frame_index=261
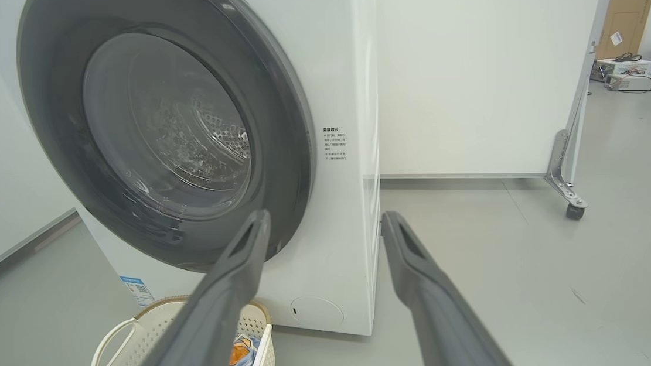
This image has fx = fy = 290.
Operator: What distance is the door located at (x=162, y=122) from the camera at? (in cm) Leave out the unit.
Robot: 46.3
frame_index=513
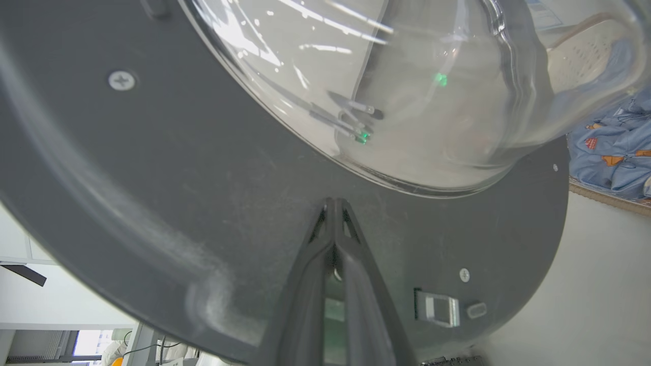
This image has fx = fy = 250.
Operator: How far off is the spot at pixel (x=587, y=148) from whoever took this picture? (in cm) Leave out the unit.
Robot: 43.8
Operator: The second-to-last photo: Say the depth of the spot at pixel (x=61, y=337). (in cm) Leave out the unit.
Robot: 67.2
